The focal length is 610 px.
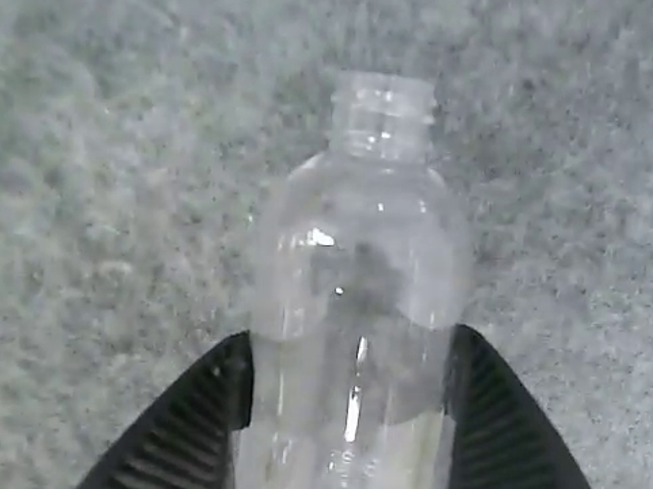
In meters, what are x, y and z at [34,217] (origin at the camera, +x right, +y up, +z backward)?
(-0.059, 0.005, -0.130)

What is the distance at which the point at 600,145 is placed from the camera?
13.4 centimetres

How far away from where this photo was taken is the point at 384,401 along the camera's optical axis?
0.435 feet

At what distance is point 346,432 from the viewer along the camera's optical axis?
0.440 feet

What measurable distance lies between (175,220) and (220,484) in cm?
5.9

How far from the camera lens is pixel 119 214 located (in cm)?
13.1

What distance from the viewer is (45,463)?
144 millimetres

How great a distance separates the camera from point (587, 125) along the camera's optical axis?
132 mm

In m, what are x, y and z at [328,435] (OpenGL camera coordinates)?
(0.000, -0.042, -0.134)

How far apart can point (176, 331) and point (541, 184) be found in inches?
3.46

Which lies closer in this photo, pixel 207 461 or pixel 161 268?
pixel 207 461

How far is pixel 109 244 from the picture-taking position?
133mm

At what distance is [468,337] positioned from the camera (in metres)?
0.122

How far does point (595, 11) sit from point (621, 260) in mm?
56

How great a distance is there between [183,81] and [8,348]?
68 millimetres
